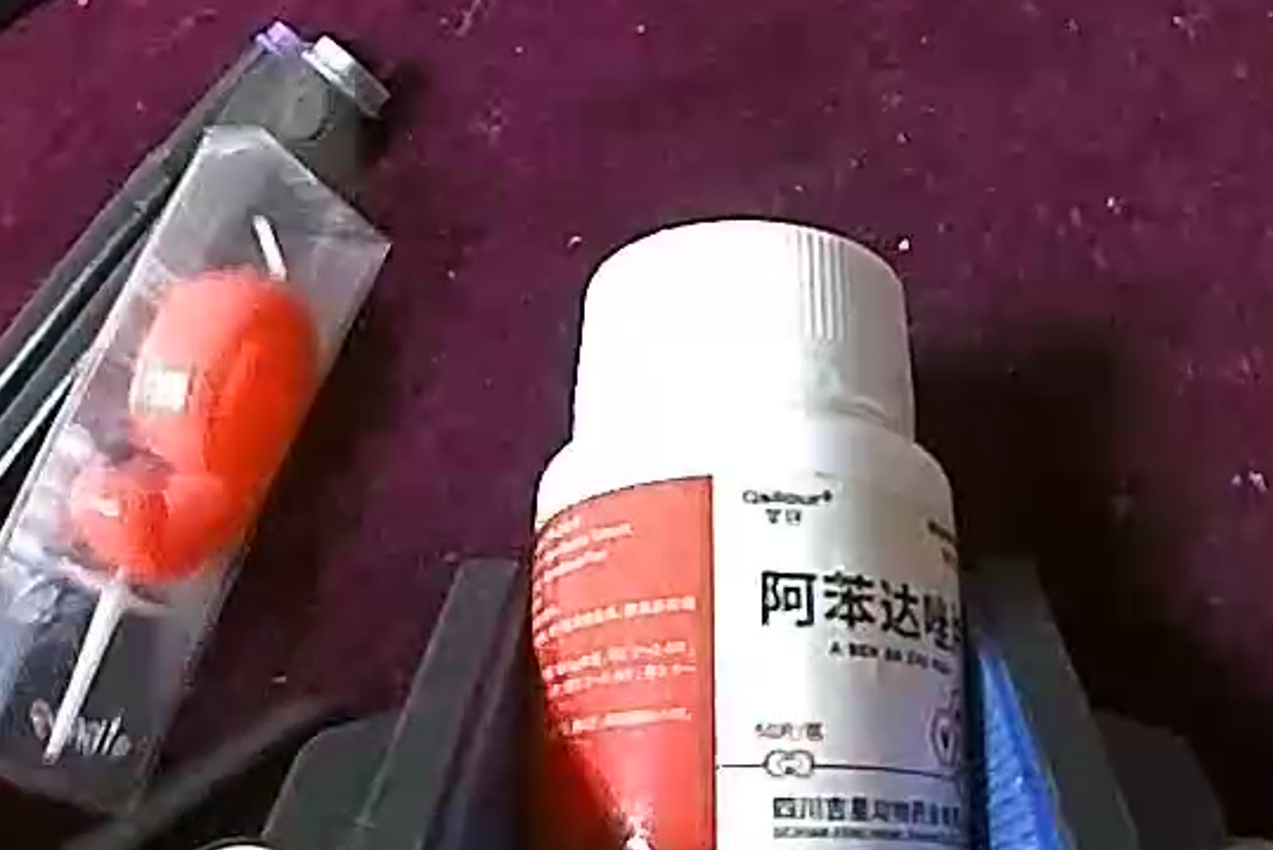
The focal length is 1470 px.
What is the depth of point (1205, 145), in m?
0.14
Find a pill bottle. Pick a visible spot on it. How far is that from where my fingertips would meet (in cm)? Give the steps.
Where the fingertips would meet: at (744, 657), depth ≈ 12.9 cm
Pill bottle: at (751, 619), depth ≈ 10.3 cm
Ahead = object depth - fingertip depth = 10.3 - 12.9 = -2.6 cm
Right of the fingertips ≈ 0.0 cm
Down from the fingertips ≈ -1.0 cm
Total distance = √(ahead² + right² + down²) = √((-2.6)² + 0.0² + (-1.0)²) = 2.8 cm
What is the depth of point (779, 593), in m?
0.10
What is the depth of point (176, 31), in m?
0.27
